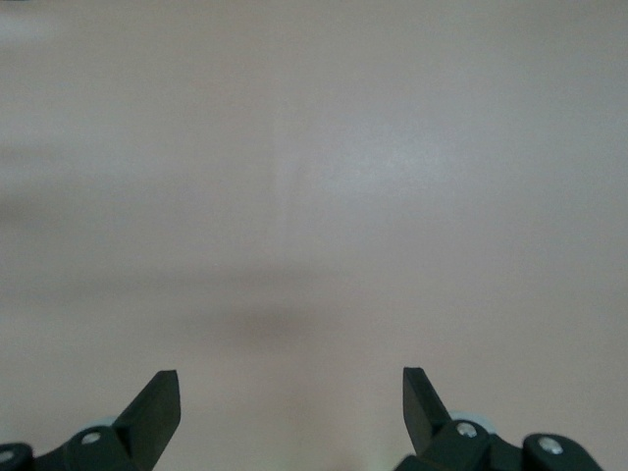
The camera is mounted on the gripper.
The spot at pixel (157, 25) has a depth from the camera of 65.6 centimeters.
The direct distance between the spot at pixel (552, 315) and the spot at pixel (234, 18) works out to 76.4 centimeters.
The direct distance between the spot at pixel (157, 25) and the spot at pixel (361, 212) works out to 48.4 centimeters.
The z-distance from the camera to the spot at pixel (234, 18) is 64.9 centimeters.
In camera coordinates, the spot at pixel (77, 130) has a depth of 67.8 centimeters.
